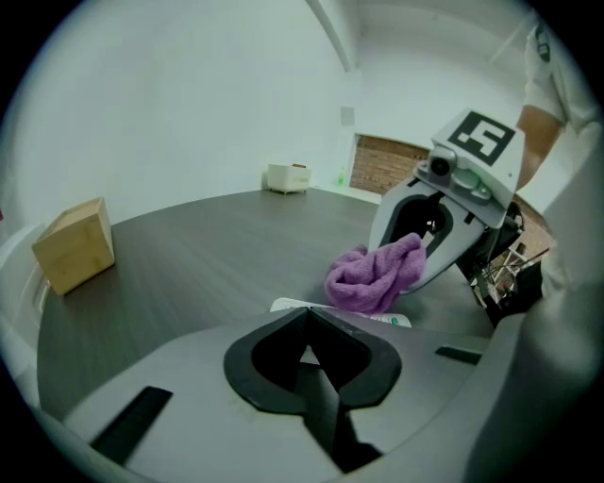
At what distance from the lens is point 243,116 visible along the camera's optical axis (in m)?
0.444

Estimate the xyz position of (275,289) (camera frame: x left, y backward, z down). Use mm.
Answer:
(34, -158, 58)

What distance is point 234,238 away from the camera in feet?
0.799

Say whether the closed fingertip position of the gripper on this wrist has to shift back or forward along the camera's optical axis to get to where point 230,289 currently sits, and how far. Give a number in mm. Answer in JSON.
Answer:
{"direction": "forward", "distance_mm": 36}

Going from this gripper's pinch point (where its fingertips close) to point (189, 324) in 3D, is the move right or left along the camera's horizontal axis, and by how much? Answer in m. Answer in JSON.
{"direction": "left", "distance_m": 0.114}

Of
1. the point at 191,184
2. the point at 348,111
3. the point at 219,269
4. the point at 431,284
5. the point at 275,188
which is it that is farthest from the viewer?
the point at 348,111

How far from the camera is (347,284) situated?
4.17 inches

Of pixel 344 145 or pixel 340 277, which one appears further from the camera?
pixel 344 145

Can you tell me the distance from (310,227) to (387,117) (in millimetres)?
1937

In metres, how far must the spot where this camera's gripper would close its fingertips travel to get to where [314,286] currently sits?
0.061

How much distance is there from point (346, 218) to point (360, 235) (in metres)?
0.124

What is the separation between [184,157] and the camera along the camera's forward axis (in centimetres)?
33.0

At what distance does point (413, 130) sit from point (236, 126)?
1.891 metres

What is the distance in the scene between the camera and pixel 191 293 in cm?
12.7

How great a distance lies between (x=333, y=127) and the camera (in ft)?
3.966

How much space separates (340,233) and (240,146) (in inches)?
21.09

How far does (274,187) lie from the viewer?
0.653 metres

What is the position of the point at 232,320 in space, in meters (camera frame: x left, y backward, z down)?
(0.067, -0.114, 0.076)

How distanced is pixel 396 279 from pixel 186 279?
22.1cm

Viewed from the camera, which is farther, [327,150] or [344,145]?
[344,145]

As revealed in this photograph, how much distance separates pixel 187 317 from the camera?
103 mm

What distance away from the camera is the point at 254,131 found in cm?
52.1

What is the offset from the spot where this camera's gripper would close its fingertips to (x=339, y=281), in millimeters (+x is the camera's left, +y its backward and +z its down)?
(-20, 0, -19)

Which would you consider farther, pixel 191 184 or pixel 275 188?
pixel 275 188

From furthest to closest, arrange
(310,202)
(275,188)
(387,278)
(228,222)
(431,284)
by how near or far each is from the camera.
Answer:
(275,188) → (310,202) → (228,222) → (431,284) → (387,278)

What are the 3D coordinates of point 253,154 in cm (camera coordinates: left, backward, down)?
(23.2, -57.0, -38.9)

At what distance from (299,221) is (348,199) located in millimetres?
539
